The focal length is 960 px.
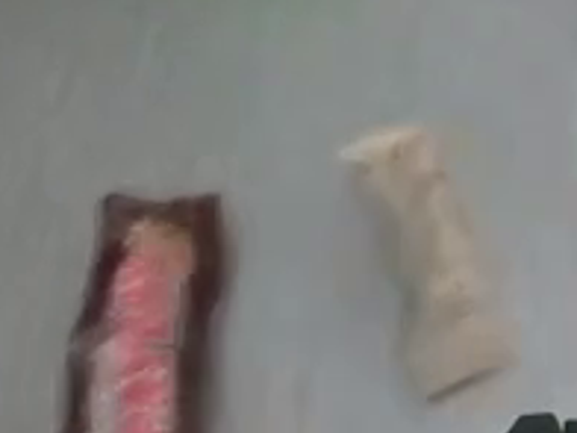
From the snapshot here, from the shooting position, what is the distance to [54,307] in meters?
0.30

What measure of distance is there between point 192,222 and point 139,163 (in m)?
0.05

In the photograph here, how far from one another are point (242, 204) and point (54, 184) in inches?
2.89

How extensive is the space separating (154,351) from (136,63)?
0.443 feet

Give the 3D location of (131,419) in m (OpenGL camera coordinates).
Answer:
(-0.037, -0.050, -0.242)

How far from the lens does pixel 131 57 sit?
357 mm

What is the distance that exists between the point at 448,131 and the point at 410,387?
81 mm

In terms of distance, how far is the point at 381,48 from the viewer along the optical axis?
12.15 inches

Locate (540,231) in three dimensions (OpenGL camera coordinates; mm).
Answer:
(66, -4, -247)

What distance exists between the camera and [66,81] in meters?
0.36

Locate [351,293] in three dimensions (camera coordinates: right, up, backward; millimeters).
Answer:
(18, -21, -262)

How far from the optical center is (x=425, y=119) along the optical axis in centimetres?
28.6

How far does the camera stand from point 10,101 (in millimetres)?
370

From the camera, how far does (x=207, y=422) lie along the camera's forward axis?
0.26m

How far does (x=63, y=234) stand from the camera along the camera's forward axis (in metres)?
0.32

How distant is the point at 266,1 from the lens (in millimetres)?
344

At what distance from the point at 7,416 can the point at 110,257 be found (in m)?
0.06
